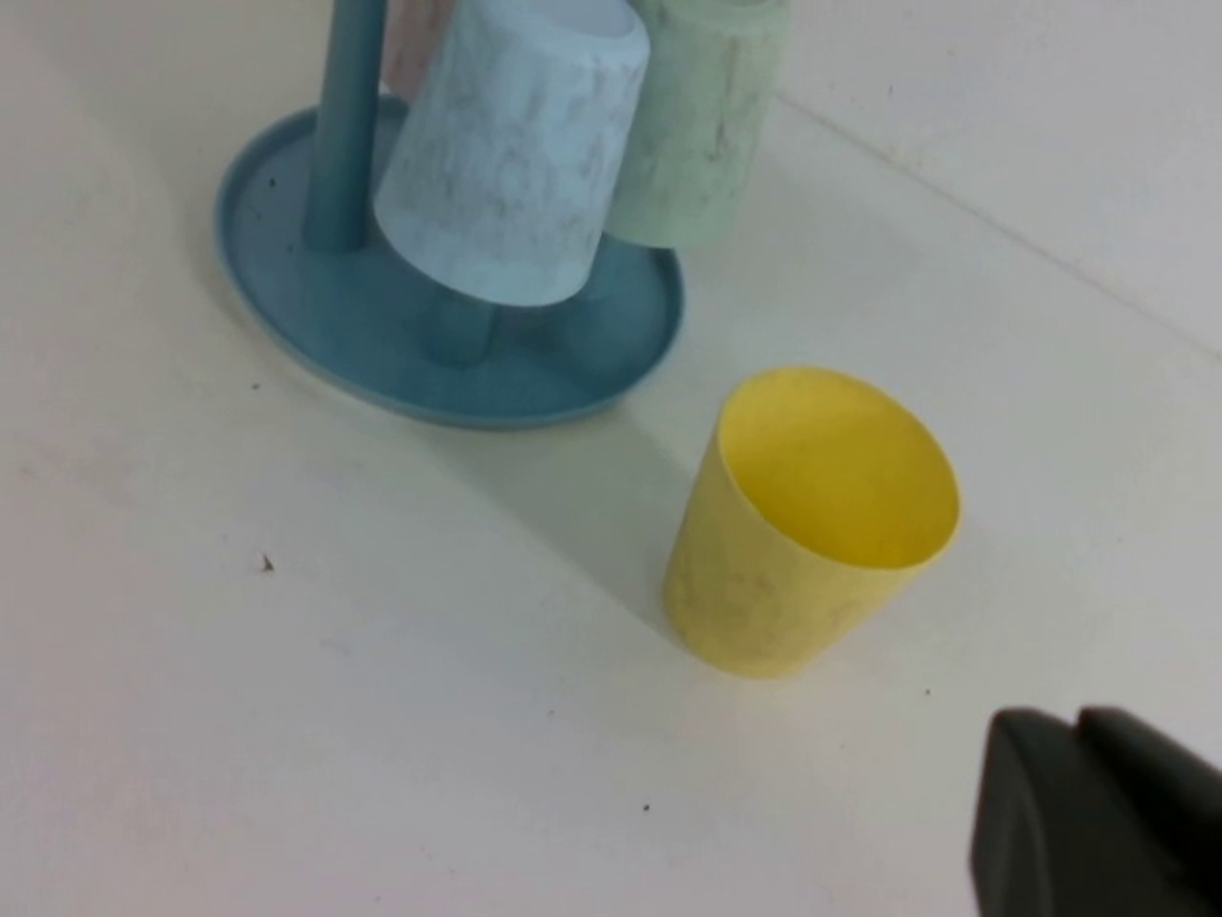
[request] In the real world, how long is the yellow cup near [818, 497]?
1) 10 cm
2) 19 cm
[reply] 1
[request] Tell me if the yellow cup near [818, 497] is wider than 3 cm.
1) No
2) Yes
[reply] 2
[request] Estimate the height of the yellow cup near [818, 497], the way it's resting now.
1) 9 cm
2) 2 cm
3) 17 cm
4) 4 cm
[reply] 1
